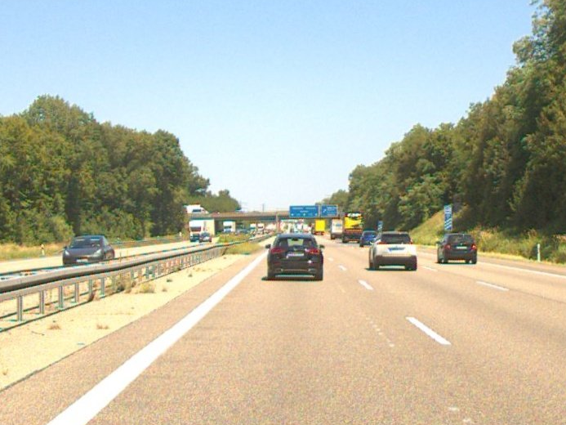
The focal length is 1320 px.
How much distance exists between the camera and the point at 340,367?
15.6m

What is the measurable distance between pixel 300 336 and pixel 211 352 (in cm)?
295

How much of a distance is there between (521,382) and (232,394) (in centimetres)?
321

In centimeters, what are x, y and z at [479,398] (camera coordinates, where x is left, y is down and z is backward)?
(-189, 170, -1257)

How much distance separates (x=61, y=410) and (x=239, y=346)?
6825mm

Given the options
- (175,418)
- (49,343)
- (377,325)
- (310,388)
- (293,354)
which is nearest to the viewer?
(175,418)

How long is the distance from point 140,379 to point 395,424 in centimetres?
416

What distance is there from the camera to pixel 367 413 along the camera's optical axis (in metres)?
11.5

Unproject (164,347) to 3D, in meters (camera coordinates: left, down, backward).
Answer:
(1.62, 1.77, -18.12)

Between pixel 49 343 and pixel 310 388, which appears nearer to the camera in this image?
pixel 310 388

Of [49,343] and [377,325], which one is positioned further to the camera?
[377,325]

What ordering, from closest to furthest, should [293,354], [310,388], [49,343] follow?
[310,388]
[293,354]
[49,343]

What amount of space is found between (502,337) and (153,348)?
5604 millimetres

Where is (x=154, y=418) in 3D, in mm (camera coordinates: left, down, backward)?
(1078, 1655, -11138)

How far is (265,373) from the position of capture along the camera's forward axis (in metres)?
14.9

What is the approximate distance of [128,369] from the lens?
49.9 feet

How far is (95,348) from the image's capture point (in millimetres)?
18160

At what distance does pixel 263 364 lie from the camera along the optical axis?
16.0 meters

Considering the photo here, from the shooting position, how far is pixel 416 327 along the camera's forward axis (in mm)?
22376

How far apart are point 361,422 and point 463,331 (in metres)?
10.6

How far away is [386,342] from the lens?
19344 mm

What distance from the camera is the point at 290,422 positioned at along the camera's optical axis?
10973 millimetres
